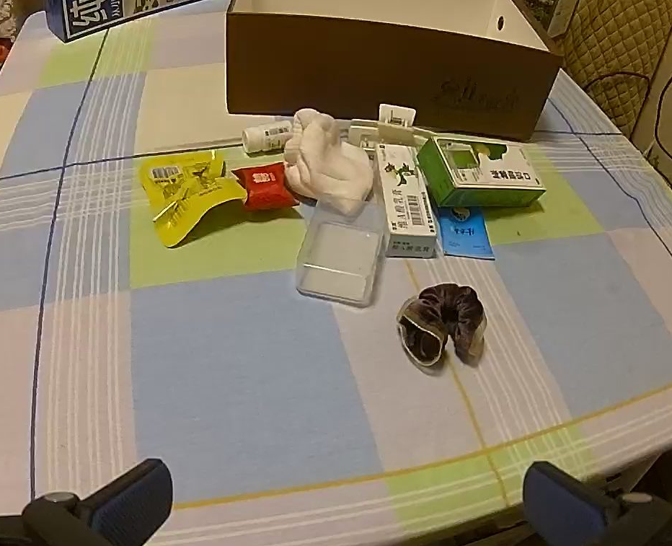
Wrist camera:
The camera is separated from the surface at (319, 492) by 30 cm.
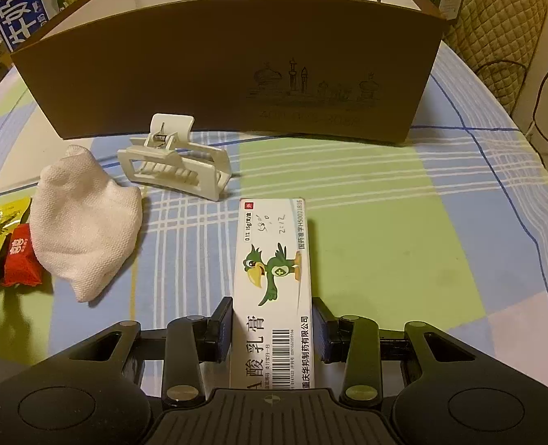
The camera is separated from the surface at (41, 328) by 16 cm.
